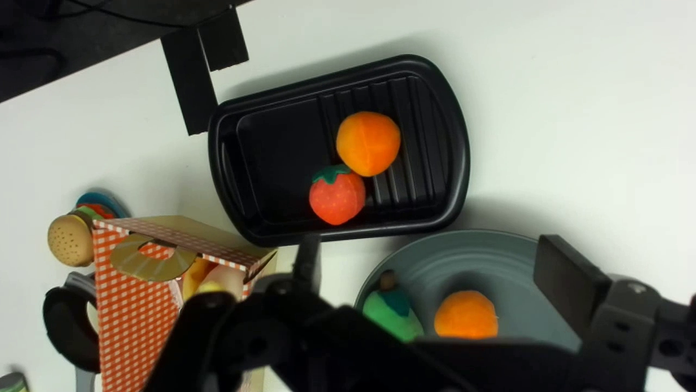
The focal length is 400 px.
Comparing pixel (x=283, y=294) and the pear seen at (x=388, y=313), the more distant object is the pear seen at (x=388, y=313).
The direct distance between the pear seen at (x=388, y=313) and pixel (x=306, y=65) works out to 24 centimeters.
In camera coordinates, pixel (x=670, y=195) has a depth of 31 centimeters.
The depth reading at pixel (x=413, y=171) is 36 centimeters.
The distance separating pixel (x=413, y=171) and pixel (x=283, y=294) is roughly 27 centimeters.
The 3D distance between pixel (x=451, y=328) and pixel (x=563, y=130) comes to 19 centimeters.
